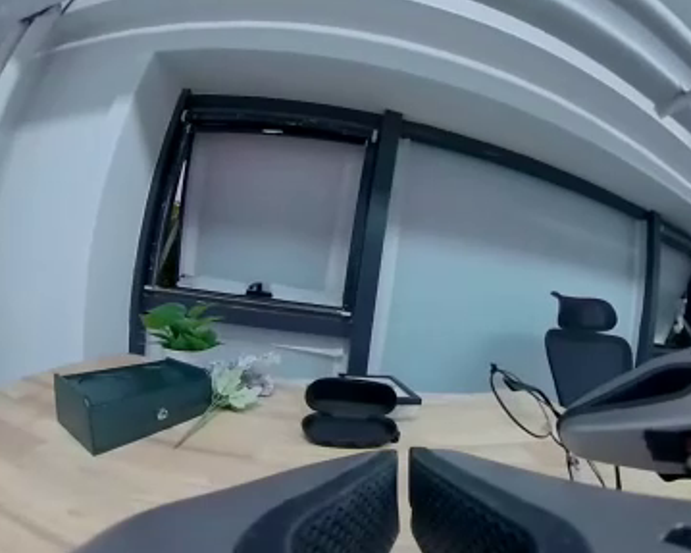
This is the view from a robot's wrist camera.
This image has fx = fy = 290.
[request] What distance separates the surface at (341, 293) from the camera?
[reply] It's about 1323 millimetres away.
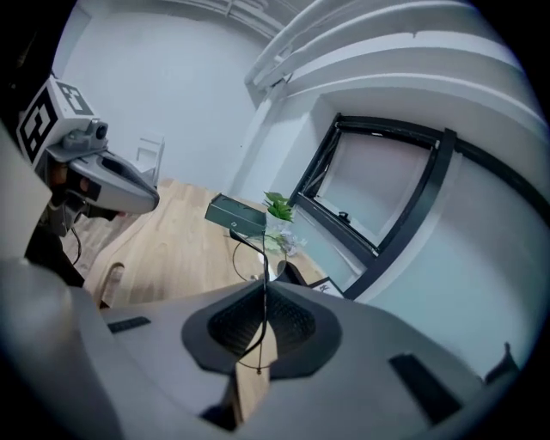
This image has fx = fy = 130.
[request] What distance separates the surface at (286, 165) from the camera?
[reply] It's about 1062 millimetres away.
